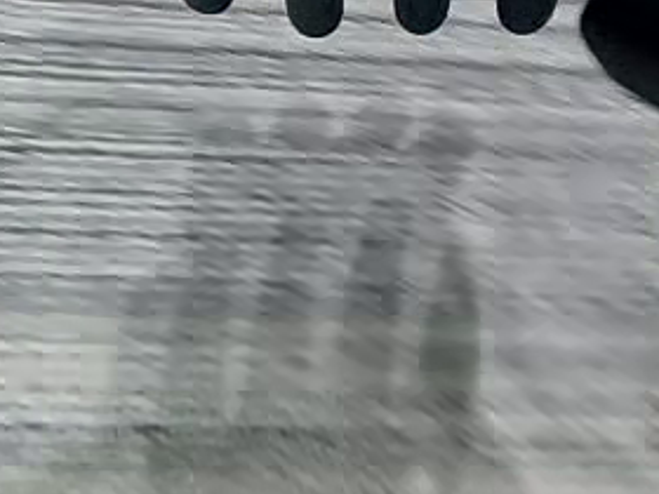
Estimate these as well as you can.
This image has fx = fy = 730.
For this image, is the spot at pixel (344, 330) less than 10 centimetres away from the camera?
no
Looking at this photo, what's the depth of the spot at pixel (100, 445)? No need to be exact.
The depth is 22 centimetres.
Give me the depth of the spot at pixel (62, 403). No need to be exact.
Roughly 23 centimetres.
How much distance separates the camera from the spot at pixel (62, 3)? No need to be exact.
Approximately 28 centimetres.
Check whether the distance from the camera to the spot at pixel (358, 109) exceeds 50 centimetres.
no
